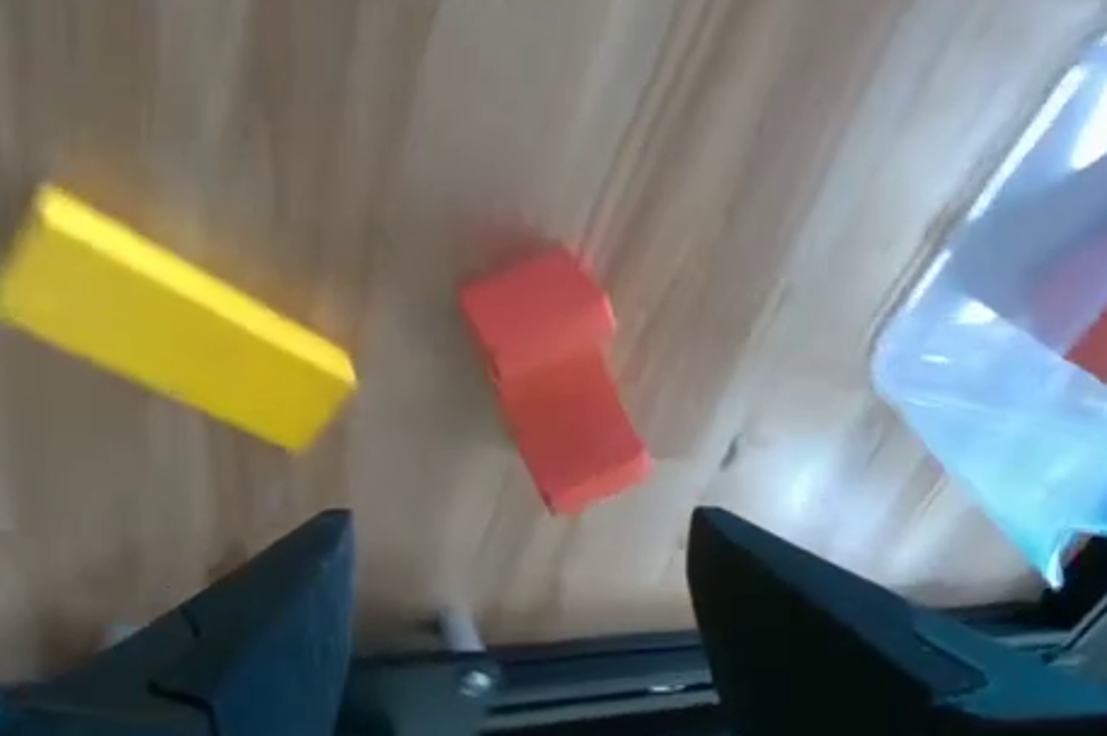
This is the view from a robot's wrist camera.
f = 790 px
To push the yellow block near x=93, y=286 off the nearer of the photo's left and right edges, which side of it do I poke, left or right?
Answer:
right
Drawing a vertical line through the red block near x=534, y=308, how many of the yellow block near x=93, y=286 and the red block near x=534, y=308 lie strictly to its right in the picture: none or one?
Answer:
none
